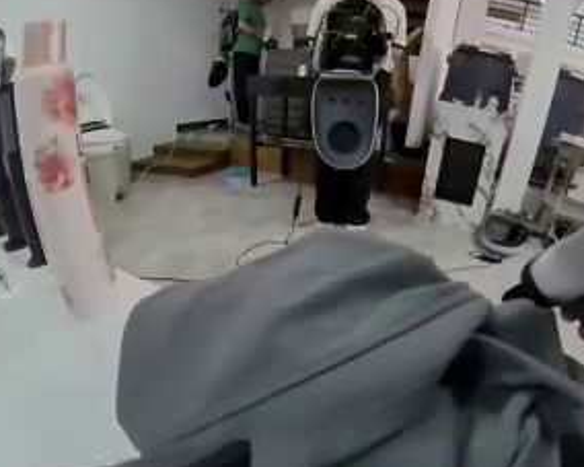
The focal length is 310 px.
the surface at (430, 122) compared to the surface at (184, 249), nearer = The surface at (184, 249).
front-most of the surface at (410, 354), the surface at (385, 33) = The surface at (410, 354).
the surface at (434, 87) z distance from camera = 2.4 m.
